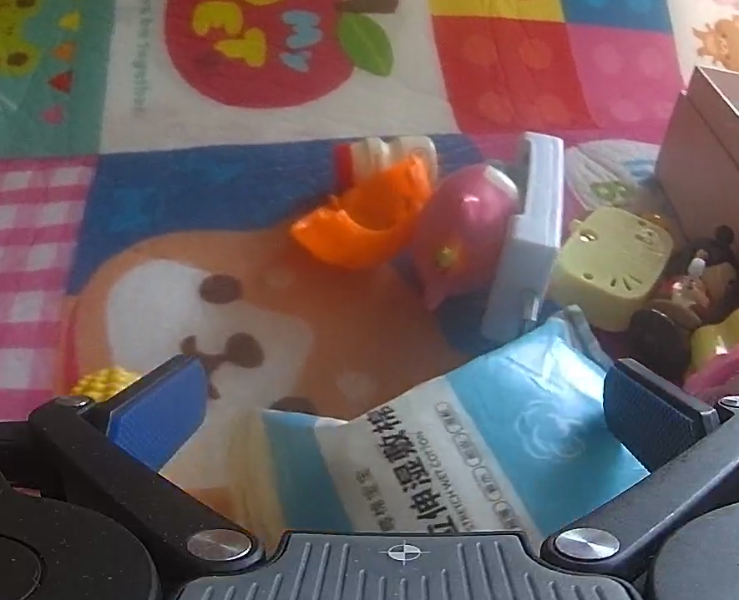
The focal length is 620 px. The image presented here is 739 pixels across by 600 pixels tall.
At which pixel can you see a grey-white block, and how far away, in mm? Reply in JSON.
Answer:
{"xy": [526, 238], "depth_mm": 198}

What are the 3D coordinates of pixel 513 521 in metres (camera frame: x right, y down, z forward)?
(0.030, 0.048, 0.125)

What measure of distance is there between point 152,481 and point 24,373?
155 mm

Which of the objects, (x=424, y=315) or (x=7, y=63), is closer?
(x=424, y=315)

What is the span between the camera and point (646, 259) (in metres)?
0.226

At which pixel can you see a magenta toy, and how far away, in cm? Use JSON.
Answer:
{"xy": [459, 238], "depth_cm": 21.1}

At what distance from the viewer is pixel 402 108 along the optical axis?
35.2cm

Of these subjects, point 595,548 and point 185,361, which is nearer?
point 595,548

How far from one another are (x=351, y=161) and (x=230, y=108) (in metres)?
0.106

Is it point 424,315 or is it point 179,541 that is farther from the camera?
point 424,315

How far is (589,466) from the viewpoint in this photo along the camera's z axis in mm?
129

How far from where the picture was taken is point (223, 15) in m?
0.341

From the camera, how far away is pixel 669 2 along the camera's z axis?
40.9 centimetres

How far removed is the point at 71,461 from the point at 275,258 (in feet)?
0.590

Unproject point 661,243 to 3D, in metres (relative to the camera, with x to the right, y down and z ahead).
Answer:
(0.119, -0.021, 0.234)

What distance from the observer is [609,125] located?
0.372 metres

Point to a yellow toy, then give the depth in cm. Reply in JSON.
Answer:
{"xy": [609, 267], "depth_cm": 22.2}

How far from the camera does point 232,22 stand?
1.121 feet

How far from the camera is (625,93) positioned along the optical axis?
1.290 feet

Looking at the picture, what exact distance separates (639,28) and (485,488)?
1.333ft

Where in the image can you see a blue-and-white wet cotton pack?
(468, 438)

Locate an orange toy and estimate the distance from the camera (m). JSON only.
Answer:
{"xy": [367, 213], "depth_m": 0.246}
